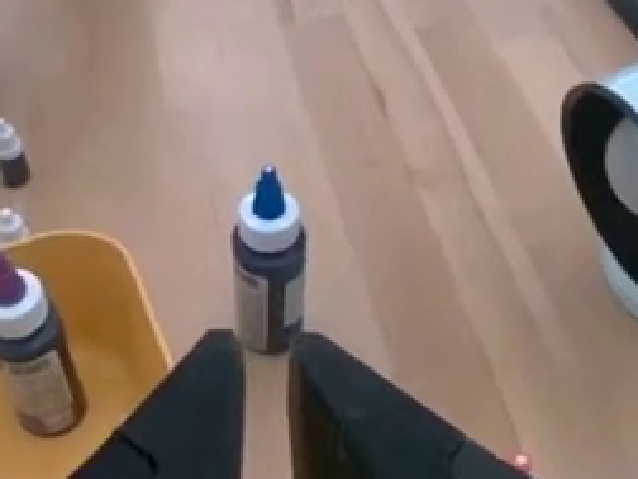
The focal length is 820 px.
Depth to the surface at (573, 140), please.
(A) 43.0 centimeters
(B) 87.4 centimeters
(A)

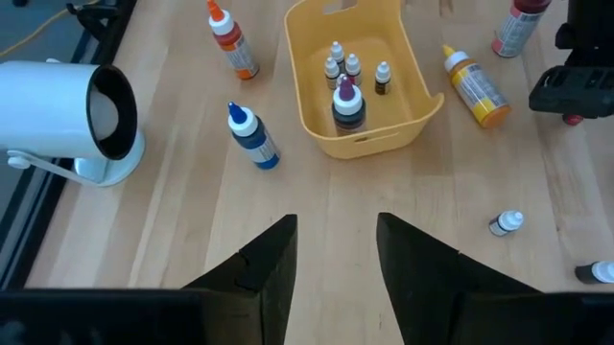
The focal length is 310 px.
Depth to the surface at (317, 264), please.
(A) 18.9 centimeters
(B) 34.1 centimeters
(B)

